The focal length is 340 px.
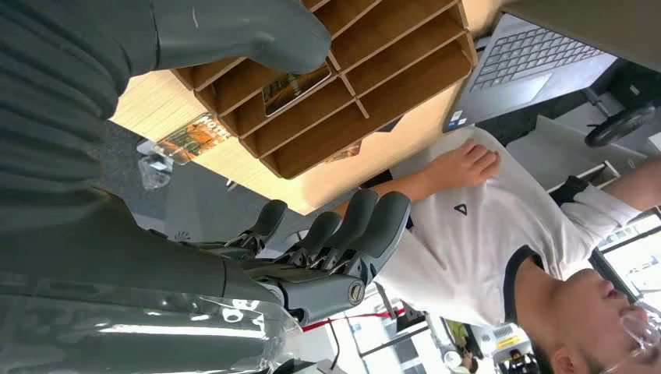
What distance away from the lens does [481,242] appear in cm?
59.8

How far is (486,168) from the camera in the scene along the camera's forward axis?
0.591 metres

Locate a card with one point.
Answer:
(295, 86)

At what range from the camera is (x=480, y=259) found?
59.3 cm

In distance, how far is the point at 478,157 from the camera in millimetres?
588

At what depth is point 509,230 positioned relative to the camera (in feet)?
2.001
